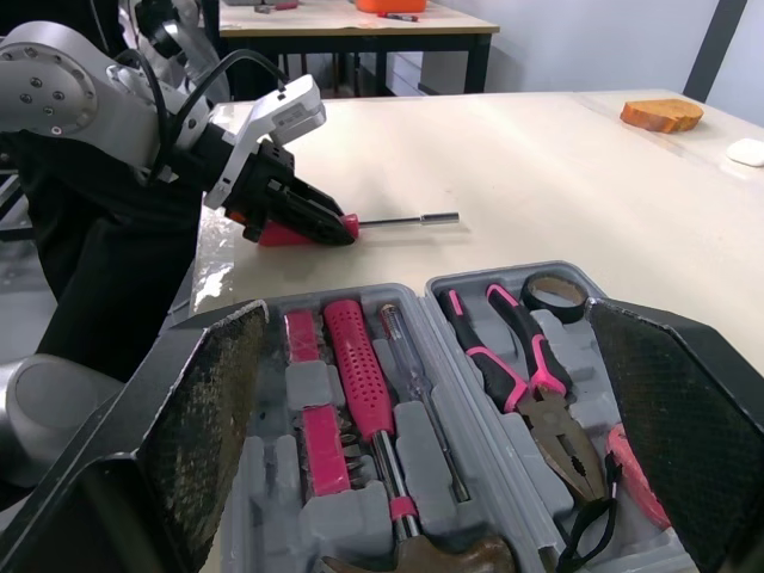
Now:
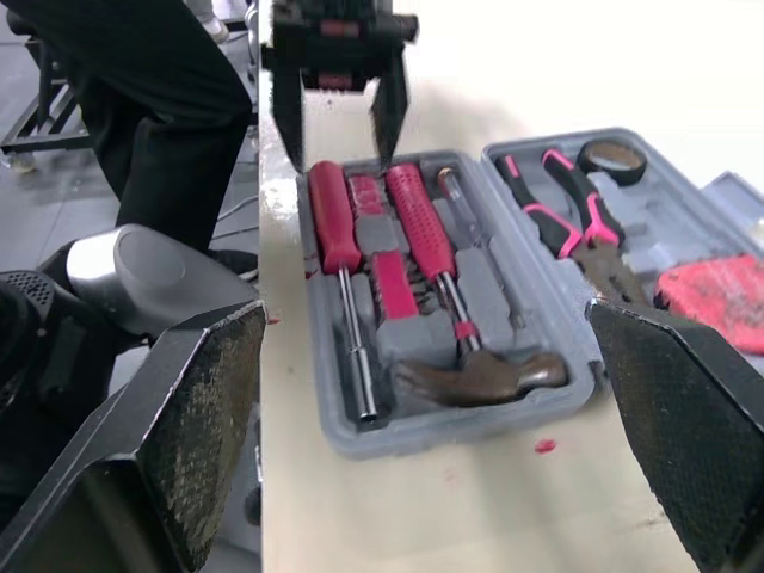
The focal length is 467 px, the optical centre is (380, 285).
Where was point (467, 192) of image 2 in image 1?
[409, 333]
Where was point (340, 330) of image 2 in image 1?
[260, 508]
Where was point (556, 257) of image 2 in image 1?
[502, 411]
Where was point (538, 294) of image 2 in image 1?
[484, 459]
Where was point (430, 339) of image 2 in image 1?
[361, 522]
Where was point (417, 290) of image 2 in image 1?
[350, 454]
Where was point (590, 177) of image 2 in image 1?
[534, 314]
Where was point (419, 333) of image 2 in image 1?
[350, 515]
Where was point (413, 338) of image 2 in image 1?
[343, 520]
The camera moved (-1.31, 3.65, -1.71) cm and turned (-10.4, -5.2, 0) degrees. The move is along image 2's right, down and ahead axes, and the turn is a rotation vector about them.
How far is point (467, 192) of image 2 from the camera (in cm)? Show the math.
In image 1: (409, 333)
Lens distortion: small
Without the rotation = (409, 333) rotated by (10.4, 5.2, 0) degrees = (452, 248)
Shift in y = 248 − 192 = 56 px
Pixels from centre = 248 − 285 = -37 px
Depth = (focal length × move down − pixels from centre × move ahead) ÷ shift = (467 × 3.65 − (-37) × (-1.71)) ÷ 56 = (1704.55 − 63.27) ÷ 56 = 1641.28 ÷ 56 = 29.3 cm
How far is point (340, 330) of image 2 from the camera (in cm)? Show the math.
In image 1: (260, 508)
Lens distortion: small
Without the rotation = (260, 508) rotated by (10.4, 5.2, 0) degrees = (311, 408)
Shift in y = 408 − 330 = 78 px
Pixels from centre = 408 − 285 = 123 px
Depth = (focal length × move down − pixels from centre × move ahead) ÷ shift = (467 × 3.65 − 123 × (-1.71)) ÷ 78 = (1704.55 − (-210.33)) ÷ 78 = 1914.88 ÷ 78 = 24.5 cm
